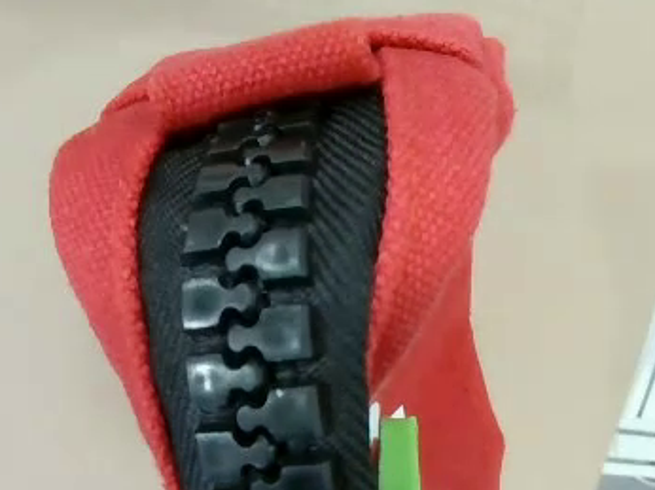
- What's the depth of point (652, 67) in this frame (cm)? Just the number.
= 36.6
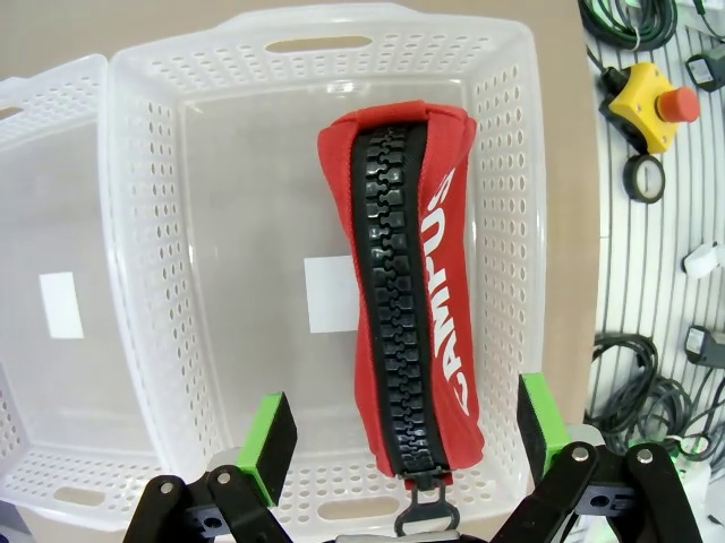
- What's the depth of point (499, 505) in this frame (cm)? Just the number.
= 22.8
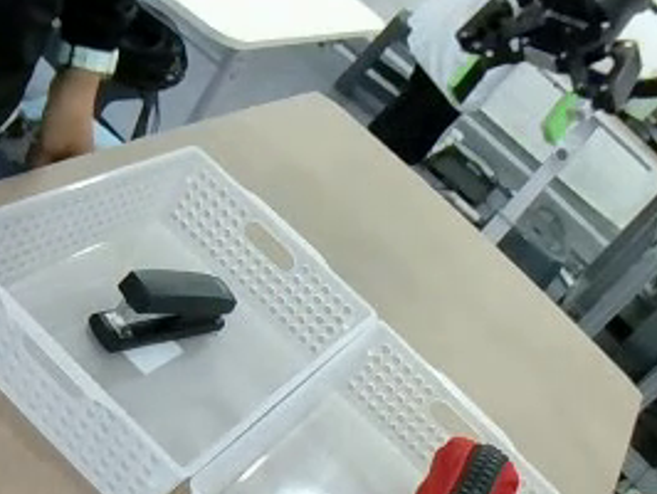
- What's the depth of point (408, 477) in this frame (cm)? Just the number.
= 71.2
